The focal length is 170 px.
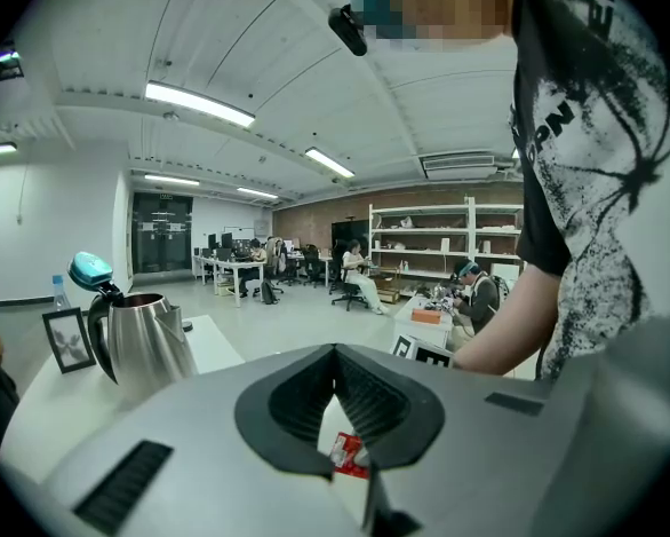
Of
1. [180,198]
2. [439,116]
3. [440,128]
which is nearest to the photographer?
[439,116]

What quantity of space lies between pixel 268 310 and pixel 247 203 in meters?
3.89

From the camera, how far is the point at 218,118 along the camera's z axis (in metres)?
1.69

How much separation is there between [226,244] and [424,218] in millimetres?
4192

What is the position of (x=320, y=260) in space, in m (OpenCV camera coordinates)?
(-0.367, -0.204, 4.401)

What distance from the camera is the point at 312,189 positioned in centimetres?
489.4

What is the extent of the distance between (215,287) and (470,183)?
608.5 centimetres

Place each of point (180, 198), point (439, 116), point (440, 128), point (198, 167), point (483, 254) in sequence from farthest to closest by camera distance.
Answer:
point (180, 198)
point (198, 167)
point (483, 254)
point (440, 128)
point (439, 116)

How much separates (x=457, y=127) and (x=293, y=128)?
2518 millimetres

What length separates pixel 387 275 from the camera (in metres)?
3.82

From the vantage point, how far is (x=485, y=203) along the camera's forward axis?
9.245 ft

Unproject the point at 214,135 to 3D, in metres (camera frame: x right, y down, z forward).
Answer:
(-2.014, -2.195, 2.070)

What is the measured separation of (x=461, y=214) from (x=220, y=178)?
18.596 ft

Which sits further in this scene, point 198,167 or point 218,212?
point 218,212

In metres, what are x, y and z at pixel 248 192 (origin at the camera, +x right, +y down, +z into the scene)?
(-2.481, -2.158, 4.400)

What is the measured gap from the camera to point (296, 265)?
497.7cm

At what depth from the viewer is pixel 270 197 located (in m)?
4.72

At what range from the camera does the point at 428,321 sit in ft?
4.63

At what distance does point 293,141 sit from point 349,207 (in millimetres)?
2403

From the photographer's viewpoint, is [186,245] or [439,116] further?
[186,245]

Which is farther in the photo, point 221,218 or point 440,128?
point 221,218

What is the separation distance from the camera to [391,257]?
409.8 cm

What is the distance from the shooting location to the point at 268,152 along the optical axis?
258.5cm
